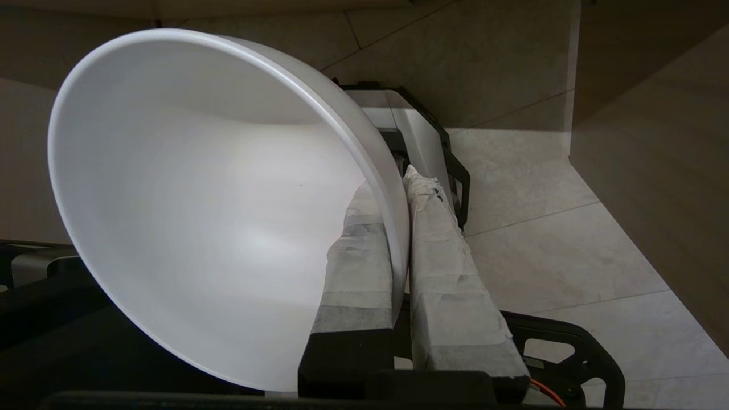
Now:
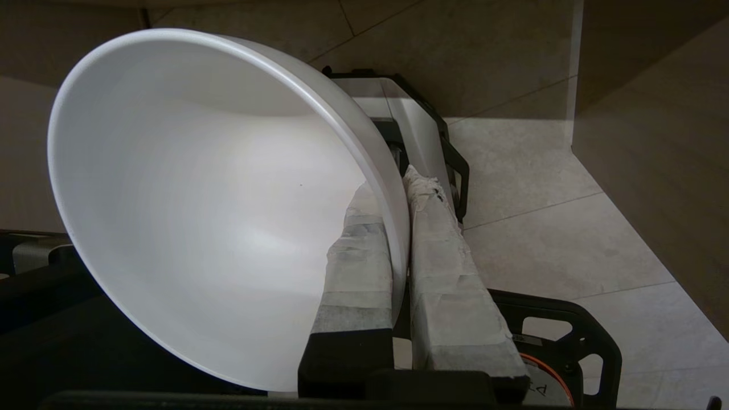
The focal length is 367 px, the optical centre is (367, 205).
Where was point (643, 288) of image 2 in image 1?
[639, 296]
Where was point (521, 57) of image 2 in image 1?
[520, 71]
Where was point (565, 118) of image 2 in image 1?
[562, 129]
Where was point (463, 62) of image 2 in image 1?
[465, 75]
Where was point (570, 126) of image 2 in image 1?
[568, 137]
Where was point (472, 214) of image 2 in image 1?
[473, 222]
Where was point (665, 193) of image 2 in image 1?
[656, 200]
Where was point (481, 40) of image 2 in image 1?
[482, 54]
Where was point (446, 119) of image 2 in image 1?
[448, 130]
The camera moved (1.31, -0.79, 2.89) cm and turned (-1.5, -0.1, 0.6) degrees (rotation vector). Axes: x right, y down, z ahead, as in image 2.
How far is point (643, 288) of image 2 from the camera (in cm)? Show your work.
In image 1: (639, 296)
Lens distortion: small
Corrected for the turn = (639, 296) rotated by (1.5, 0.1, -0.6) degrees = (639, 283)
Disparity in y = 283 - 288 = -5 px, too small to triangulate
Depth by eye ≈ 109.5 cm
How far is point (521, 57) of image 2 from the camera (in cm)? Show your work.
In image 1: (520, 71)
Lens distortion: small
Corrected for the turn = (520, 71) rotated by (1.5, 0.1, -0.6) degrees = (521, 58)
Disparity in y = 58 - 57 = 1 px, too small to triangulate
Depth by eye ≈ 92.8 cm
